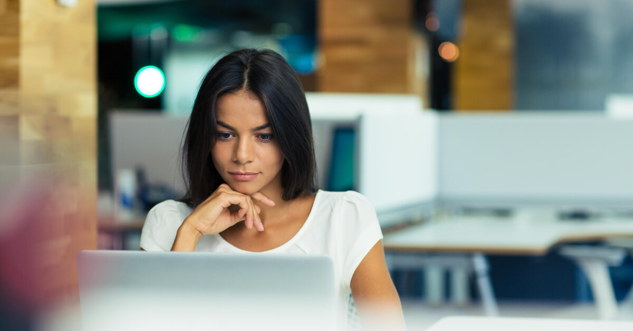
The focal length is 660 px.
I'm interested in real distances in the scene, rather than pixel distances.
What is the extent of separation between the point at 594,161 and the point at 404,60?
2.55 meters

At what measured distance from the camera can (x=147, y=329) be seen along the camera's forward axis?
71 cm

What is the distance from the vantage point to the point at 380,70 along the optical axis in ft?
17.3

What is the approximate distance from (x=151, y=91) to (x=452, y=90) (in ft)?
14.8

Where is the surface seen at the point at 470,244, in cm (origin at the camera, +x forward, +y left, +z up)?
(225, -52, -27)

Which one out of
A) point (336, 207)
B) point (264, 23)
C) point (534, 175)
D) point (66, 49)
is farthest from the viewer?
point (264, 23)

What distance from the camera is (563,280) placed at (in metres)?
3.12

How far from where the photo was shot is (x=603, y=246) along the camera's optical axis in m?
2.81

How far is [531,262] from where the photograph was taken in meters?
3.13

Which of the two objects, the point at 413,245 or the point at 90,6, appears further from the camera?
the point at 413,245

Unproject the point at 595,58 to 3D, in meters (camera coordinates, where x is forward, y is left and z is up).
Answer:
(6.17, -2.59, 1.00)

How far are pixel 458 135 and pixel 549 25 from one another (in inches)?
150

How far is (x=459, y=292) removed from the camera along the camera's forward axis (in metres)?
3.05

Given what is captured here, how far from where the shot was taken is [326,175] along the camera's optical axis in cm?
271

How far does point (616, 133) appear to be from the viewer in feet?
9.43

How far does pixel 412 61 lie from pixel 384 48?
0.83 ft

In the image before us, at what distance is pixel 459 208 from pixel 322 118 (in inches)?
31.0

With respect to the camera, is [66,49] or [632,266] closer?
[66,49]

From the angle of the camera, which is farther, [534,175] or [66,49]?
[534,175]

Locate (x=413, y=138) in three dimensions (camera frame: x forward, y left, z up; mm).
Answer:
(2688, -392, 108)

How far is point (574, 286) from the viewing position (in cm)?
312

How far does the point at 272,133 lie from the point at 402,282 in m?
2.29

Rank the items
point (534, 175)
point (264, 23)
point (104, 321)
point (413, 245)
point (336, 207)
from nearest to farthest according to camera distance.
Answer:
1. point (104, 321)
2. point (336, 207)
3. point (413, 245)
4. point (534, 175)
5. point (264, 23)
